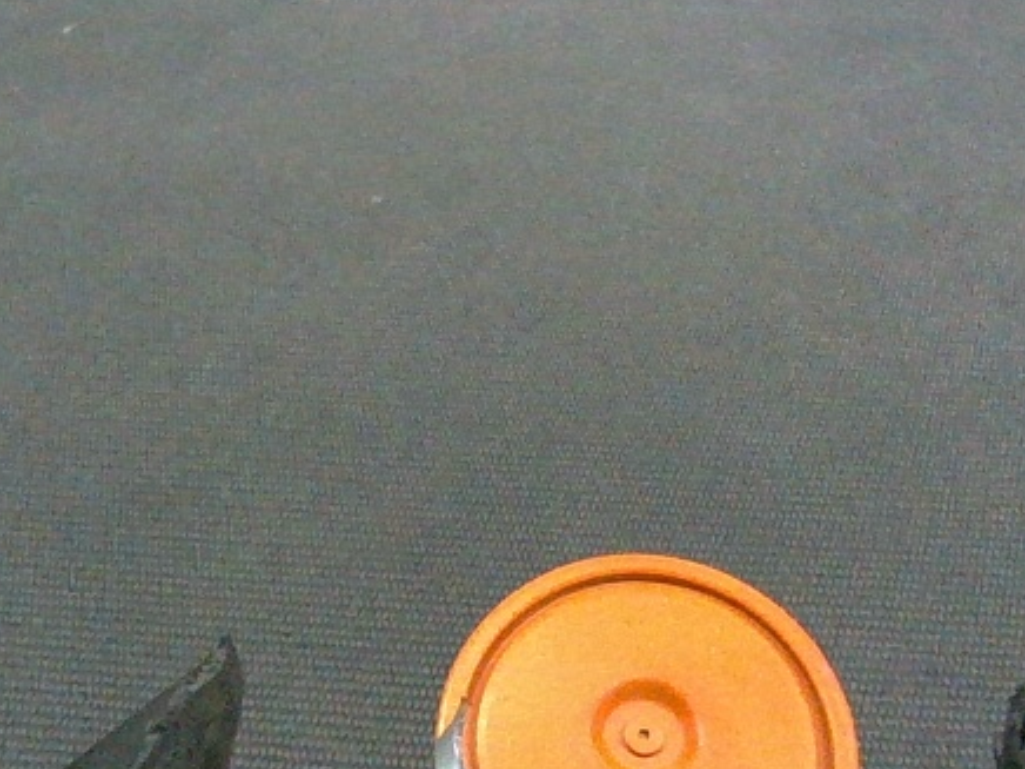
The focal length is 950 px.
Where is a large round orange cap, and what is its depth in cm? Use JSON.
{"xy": [659, 727], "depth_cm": 10.2}
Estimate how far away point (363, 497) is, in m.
0.228
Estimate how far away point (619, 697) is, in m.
0.105
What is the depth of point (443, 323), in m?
0.269
